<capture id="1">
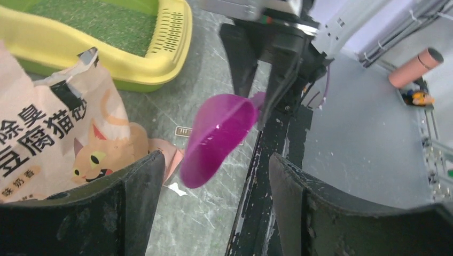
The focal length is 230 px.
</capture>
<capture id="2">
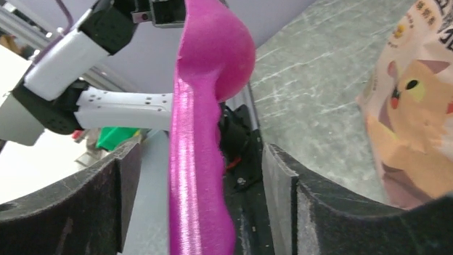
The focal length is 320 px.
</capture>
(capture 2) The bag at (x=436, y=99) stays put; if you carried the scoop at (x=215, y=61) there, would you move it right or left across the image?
right
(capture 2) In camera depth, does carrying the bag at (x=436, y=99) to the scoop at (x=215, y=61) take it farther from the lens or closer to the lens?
closer
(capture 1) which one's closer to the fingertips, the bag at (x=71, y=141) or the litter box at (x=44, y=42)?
the bag
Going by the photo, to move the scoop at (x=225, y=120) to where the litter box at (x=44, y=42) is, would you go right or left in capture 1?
left
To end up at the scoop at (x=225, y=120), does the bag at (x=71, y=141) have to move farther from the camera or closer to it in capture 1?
closer
